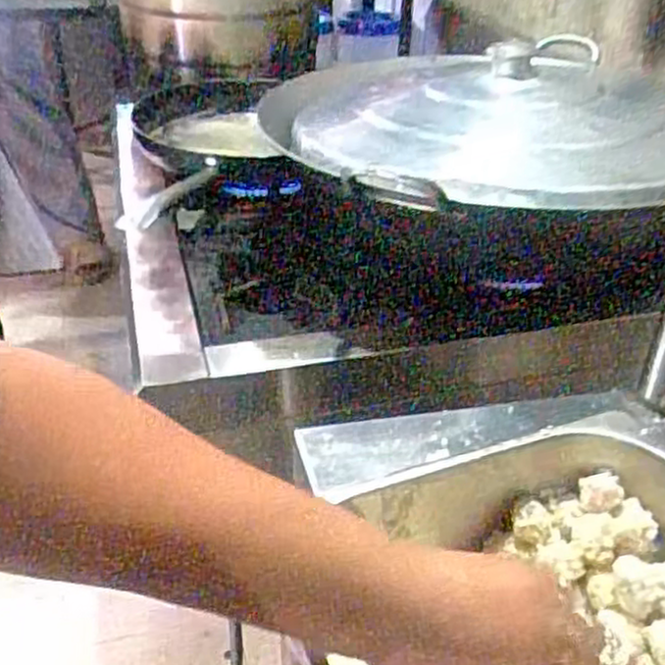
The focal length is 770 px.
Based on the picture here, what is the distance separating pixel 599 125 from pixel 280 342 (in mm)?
394

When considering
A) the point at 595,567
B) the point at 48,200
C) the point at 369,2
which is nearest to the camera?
the point at 595,567

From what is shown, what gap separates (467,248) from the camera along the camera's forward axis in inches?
27.98

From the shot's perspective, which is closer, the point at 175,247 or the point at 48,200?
the point at 175,247

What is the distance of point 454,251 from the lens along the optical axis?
71.2 cm

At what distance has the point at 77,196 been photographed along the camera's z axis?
7.896 feet

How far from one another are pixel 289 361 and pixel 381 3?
1615mm

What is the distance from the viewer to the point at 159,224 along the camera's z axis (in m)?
0.984

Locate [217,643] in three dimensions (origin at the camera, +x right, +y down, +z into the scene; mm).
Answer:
(-185, 499, 1240)

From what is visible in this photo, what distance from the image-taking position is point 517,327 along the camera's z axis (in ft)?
2.563

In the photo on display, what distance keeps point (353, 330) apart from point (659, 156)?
1.115 ft

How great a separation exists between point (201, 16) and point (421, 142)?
68.9 centimetres

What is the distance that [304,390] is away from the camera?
771 mm

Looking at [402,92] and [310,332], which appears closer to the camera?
[310,332]

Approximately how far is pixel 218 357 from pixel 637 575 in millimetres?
449

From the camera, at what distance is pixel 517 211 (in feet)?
2.231

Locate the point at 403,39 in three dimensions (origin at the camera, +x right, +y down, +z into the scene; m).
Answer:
(0.171, -0.705, 1.853)

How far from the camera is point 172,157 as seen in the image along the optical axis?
1091 millimetres

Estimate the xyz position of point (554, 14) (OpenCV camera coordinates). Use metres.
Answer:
(0.389, -0.558, 1.342)

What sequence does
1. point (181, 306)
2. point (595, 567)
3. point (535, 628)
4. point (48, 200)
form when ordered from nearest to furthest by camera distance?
point (535, 628) → point (595, 567) → point (181, 306) → point (48, 200)

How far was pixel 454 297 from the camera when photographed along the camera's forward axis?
0.746 meters

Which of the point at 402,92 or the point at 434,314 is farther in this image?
the point at 402,92

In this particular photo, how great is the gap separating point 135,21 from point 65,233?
4.210 ft
